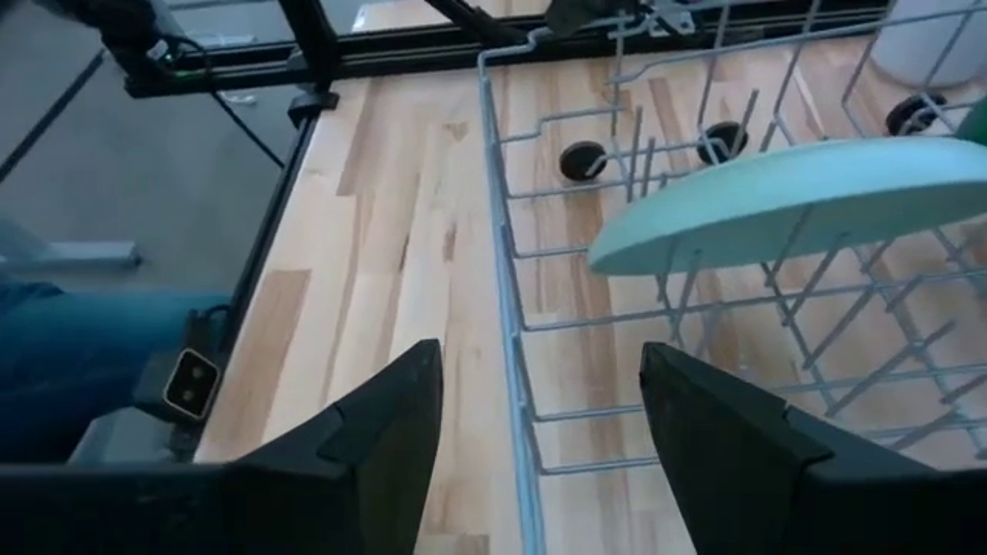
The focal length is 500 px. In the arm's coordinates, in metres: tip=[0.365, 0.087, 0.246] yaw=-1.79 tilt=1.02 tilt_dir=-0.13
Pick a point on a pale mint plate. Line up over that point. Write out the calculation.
Pale mint plate: at (885, 187)
Going straight down, the gripper lands: below the picture
Offset right in the picture ≈ 0.118 m
Offset up in the picture ≈ 0.079 m
Picture right, in the arm's axes = (cos(yaw), sin(yaw)) = (cos(-1.79), sin(-1.79)) = (-0.217, -0.976)
Picture up, in the arm's axes = (-sin(yaw), cos(yaw)) = (0.976, -0.217)
Move = offset right × picture right + offset up × picture up = 0.118 × (-0.217, -0.976) + 0.079 × (0.976, -0.217) = (0.051, -0.132) m
Target = tip + move = (0.365, 0.087) + (0.051, -0.132) = (0.416, -0.045) m
Distance to move = √(0.051² + (-0.132)²) = 0.142 m
Lined up already (within 0.02 m)? 0.142 ≥ 0.02, so no
